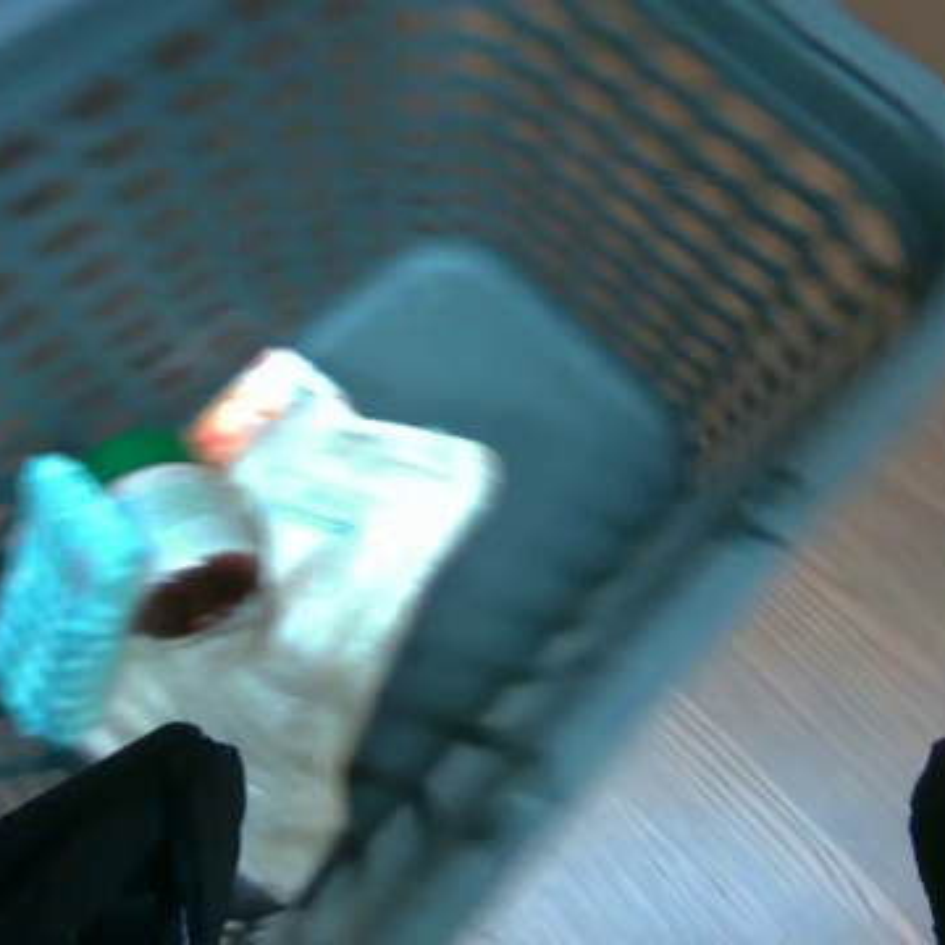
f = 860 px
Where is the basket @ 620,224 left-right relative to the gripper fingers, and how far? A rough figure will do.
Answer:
Right by 3 cm.
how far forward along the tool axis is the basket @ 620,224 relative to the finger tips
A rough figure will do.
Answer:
37 cm.
